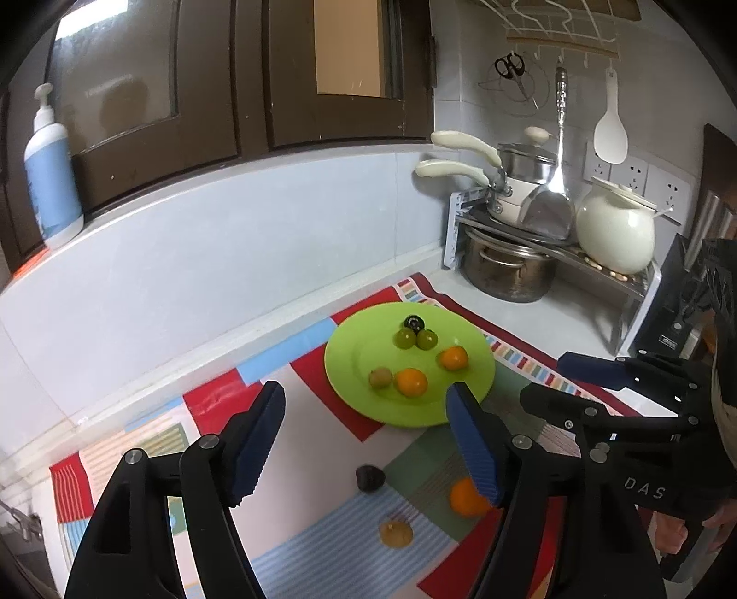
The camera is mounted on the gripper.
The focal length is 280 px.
Q1. Tell me the distance from the viewpoint to the small yellowish fruit located at (x=396, y=535). [cm]
A1. 18 cm

Q2. Which of these two is further from the camera: the spot at (x=306, y=131), the small dark fruit located at (x=370, y=478)?
A2. The spot at (x=306, y=131)

Q3. How far is it from the small yellowish fruit located at (x=396, y=535) over to the small dark fruit located at (x=370, y=478), in cm?
A3. 6 cm

Q4. Check: the spot at (x=231, y=91) nearer than 50 cm to camera? Write 1 for yes and 0 for no.
A4. 1

Q5. The spot at (x=276, y=106) vs the spot at (x=158, y=132): how much deeper into the scene is the first, in cm?
A5. 8 cm

Q6. closest to cam between the spot at (x=403, y=543) and the spot at (x=367, y=479)?
A6. The spot at (x=403, y=543)

Q7. How far off is the spot at (x=329, y=549) from whoever took this picture, in cm?
A7. 19 cm

